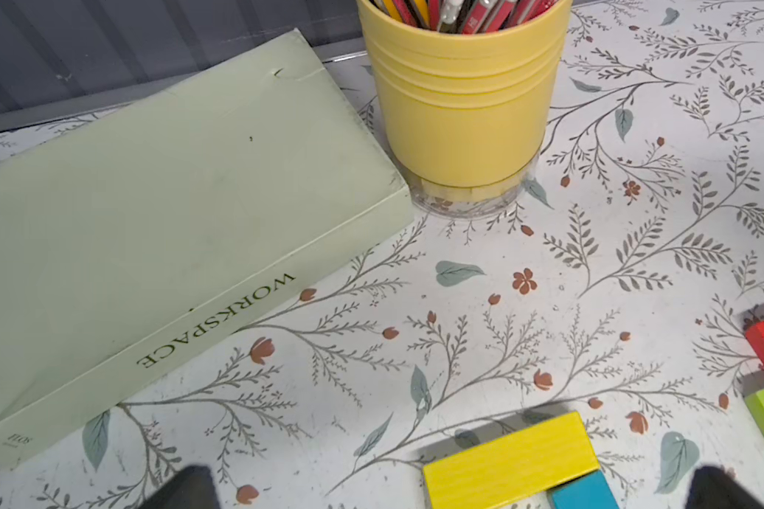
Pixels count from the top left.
To line the yellow block at (x=476, y=481) up horizontally with the pale green book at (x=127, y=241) in the image, which way should it not slide, right or left? -> right
Would it be a mistake to say the pale green book is smaller than the yellow block at (x=476, y=481)? -> yes
If the photo were rotated 90 degrees counterclockwise, would the pale green book appear above or below the yellow block at (x=476, y=481)? -> below
If I'm setting the pale green book down, will it need more room than the yellow block at (x=476, y=481)? -> yes
